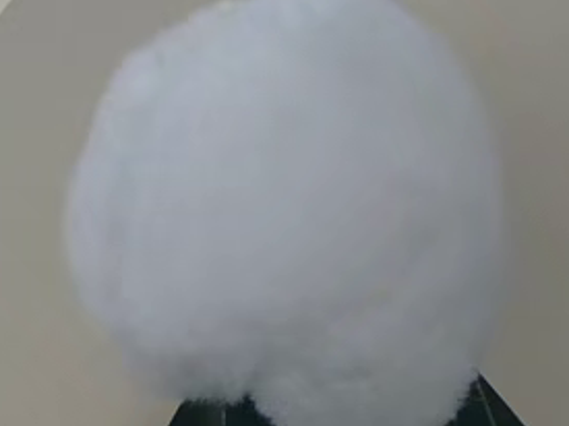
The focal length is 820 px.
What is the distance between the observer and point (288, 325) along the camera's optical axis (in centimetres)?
6.5

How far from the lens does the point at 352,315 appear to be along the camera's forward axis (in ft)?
0.212

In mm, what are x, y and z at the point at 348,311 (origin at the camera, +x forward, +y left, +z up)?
(64, -5, -8)

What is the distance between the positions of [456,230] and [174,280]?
0.076ft

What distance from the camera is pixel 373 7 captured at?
0.251 feet

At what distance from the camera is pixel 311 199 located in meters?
0.064

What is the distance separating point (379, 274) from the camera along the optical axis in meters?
0.065

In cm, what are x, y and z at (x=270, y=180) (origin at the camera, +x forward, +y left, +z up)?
(6.5, 0.1, 0.2)

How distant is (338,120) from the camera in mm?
66

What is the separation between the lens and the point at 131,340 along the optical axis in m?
0.069

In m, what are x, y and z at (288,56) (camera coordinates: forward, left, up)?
(0.069, 0.000, 0.013)

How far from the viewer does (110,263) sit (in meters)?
0.069

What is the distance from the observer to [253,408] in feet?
0.219

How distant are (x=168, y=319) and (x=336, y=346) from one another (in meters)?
0.014

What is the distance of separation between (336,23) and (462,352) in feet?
0.099
